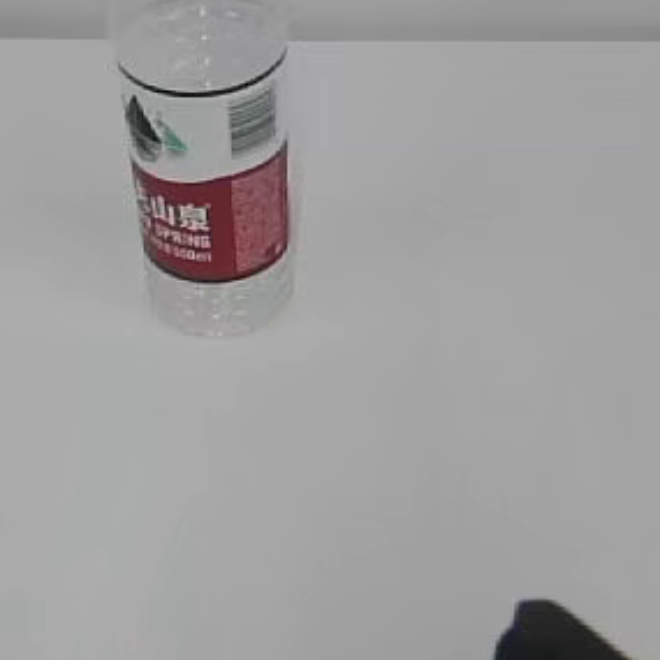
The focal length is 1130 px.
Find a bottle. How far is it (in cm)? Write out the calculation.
Position in the image: (198, 12)
Edges: (123, 114), (285, 110)
Apparent size = sqrt((285 - 123)^2 + (114 - 110)^2) = 162 px
Real size: about 5.8 cm
Depth = focal length * real size / apparent size = 1130 * 5.8 / 162 = 40.5 cm
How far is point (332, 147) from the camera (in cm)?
56.9
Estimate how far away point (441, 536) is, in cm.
40.8
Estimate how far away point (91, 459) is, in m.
0.443
